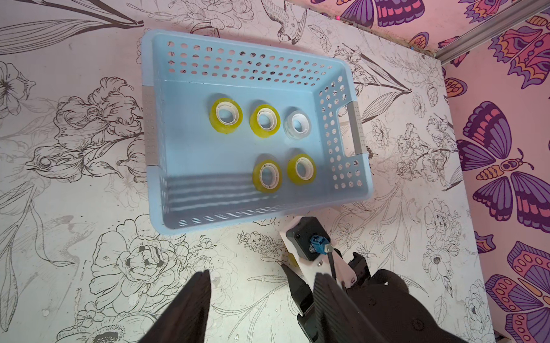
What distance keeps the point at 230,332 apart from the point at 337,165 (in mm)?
282

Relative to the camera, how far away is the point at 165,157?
0.272 m

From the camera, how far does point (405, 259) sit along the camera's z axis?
43.9cm

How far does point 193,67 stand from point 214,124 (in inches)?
3.03

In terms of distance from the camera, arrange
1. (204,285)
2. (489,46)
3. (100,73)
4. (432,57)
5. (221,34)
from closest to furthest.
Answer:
(204,285) < (100,73) < (221,34) < (489,46) < (432,57)

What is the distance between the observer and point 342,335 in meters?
0.078

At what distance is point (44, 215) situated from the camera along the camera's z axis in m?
0.217

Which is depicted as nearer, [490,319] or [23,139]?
[23,139]

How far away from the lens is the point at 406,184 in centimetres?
47.7

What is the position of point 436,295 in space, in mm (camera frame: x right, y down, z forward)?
(335, 242, 459)

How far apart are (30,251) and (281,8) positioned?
51.4 cm

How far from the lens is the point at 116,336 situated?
229mm

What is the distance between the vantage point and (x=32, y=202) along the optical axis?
8.43 inches

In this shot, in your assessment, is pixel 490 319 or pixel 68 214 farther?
pixel 490 319

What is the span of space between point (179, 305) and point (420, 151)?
23.32 inches

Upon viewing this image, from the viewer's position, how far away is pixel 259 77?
32.9cm

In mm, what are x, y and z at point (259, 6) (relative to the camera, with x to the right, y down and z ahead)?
(-30, -294, 386)

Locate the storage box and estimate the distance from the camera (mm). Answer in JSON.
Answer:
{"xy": [243, 59], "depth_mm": 286}
